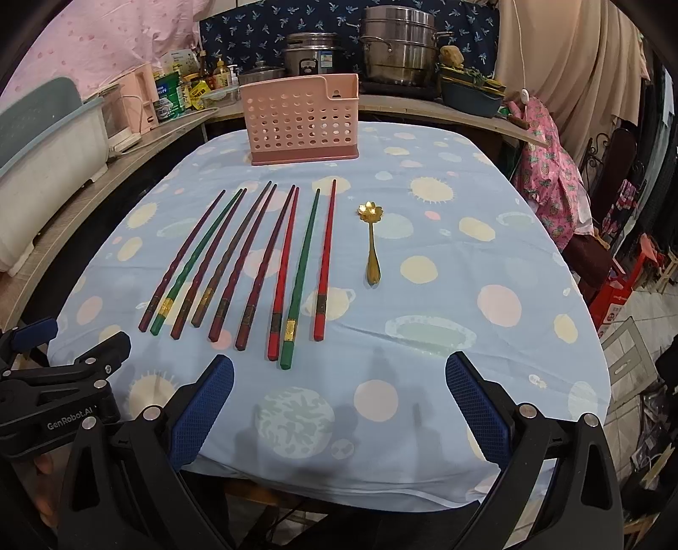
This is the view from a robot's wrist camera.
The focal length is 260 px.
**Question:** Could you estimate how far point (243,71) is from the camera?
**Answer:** 948 mm, roughly.

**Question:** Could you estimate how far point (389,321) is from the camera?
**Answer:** 203 mm, roughly.

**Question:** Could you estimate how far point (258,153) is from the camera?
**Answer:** 391 mm, roughly.

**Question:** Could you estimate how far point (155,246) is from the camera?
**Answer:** 276 mm, roughly.

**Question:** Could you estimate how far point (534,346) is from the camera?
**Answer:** 177 mm, roughly.

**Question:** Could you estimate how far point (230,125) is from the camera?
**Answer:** 679 mm, roughly.

